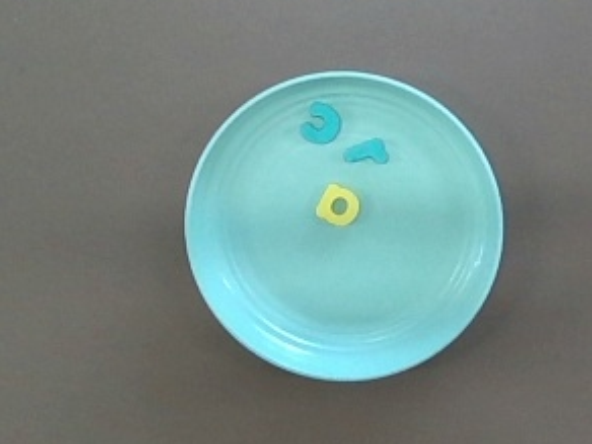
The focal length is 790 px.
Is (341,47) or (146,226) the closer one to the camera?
(341,47)

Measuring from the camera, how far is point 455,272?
0.500m

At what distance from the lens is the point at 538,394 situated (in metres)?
0.522

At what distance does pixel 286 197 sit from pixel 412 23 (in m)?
0.135

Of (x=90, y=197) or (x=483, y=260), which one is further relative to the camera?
(x=90, y=197)

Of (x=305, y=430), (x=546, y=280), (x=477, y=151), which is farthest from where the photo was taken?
(x=305, y=430)

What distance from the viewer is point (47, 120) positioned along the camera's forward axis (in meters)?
0.518

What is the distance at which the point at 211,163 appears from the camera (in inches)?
19.28

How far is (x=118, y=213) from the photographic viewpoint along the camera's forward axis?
1.727 feet

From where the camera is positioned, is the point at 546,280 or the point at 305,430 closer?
the point at 546,280

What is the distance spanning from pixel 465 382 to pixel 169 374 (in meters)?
0.200

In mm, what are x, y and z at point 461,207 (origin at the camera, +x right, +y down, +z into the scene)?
(105, -9, 491)

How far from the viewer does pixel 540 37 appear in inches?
18.61

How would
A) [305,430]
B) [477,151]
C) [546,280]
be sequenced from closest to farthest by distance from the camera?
[477,151], [546,280], [305,430]

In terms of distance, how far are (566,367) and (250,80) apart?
283 mm

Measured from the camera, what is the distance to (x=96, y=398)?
556 millimetres

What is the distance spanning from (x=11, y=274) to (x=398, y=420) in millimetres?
276

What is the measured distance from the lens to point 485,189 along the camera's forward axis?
0.476m

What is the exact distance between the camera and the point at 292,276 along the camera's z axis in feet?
1.698

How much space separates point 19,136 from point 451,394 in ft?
1.078

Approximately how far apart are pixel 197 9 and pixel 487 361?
0.296 metres

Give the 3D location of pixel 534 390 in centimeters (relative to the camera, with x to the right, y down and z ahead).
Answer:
(16.2, 11.5, 52.1)

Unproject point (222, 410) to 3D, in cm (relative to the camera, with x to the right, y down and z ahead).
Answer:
(-4.9, 12.8, 54.8)
